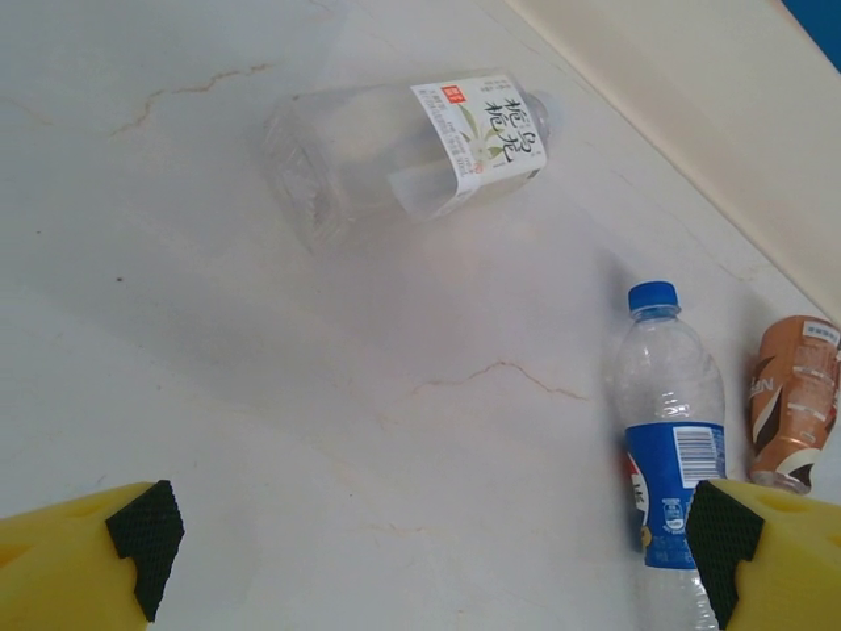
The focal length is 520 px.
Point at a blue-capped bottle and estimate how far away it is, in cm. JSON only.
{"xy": [666, 380], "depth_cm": 30.3}
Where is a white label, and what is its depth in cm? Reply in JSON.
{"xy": [482, 121], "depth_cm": 27.7}
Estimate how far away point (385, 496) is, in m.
0.236
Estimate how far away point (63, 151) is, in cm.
21.0
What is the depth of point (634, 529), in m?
0.311
